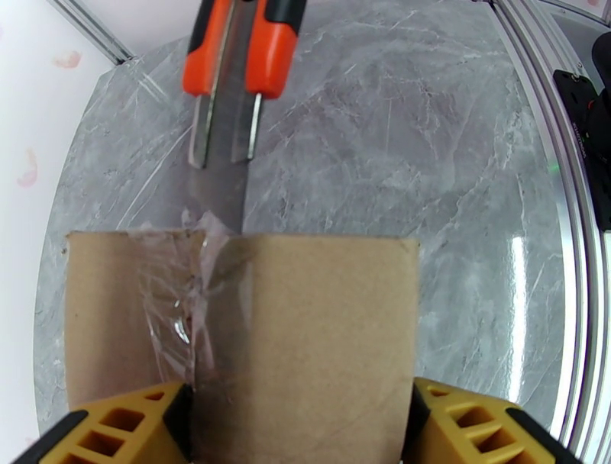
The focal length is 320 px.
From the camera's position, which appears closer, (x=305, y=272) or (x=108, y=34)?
(x=305, y=272)

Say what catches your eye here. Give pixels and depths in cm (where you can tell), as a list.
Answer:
- blade (221, 175): 8.1 cm
- clear tape (191, 305)

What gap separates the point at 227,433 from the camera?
74 millimetres

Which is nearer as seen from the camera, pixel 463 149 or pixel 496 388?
pixel 496 388

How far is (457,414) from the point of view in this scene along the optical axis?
2.70 inches

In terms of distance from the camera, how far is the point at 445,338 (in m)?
0.22

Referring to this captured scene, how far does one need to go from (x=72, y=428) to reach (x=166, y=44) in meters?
0.58

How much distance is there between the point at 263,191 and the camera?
0.30 meters

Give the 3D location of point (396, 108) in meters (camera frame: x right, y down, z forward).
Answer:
(0.095, -0.126, 0.284)

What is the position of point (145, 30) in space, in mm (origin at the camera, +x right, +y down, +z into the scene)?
(-301, -410, 471)

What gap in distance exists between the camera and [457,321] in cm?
22.3

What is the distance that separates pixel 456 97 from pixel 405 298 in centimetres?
28.4

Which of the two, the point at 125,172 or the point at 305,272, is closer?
the point at 305,272

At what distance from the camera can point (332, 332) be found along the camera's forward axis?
0.239 feet

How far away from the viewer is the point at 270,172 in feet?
1.00

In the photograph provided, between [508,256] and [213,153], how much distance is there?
9.61 inches

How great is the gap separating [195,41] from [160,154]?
12.63 inches

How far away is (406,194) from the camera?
261 millimetres
